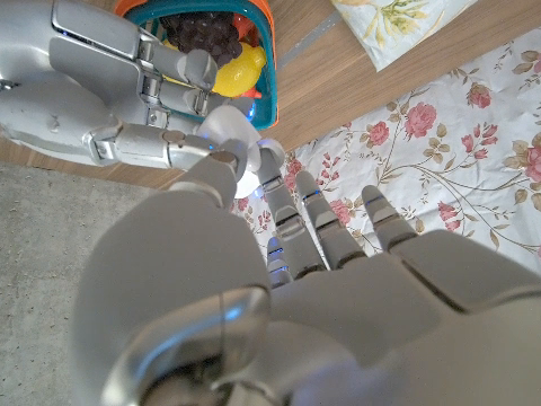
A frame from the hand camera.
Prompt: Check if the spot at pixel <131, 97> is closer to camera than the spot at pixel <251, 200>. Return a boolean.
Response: True

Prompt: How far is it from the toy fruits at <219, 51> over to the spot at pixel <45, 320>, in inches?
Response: 30.2 inches.

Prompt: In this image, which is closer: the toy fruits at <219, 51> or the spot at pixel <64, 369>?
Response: The toy fruits at <219, 51>.

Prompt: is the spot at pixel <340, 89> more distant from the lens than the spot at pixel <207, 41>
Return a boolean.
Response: True

